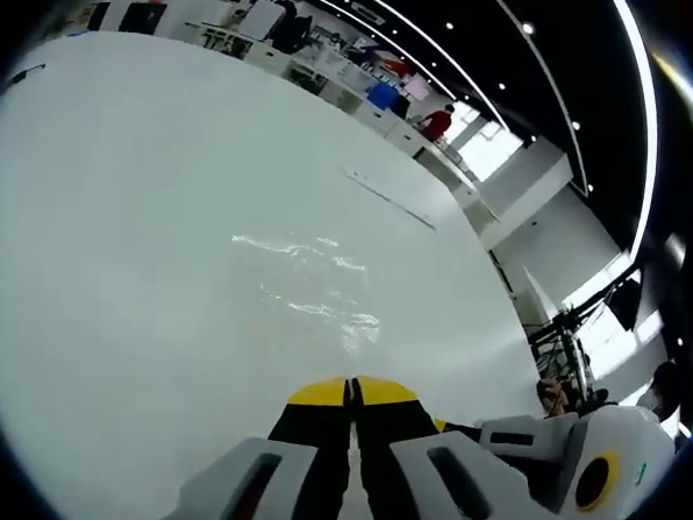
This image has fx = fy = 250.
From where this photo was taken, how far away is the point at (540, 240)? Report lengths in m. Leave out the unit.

3.60

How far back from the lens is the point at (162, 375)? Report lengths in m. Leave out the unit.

0.12

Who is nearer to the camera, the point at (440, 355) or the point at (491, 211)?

point at (440, 355)

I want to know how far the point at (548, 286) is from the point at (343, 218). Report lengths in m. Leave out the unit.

4.63

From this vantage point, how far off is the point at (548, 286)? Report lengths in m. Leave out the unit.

3.27

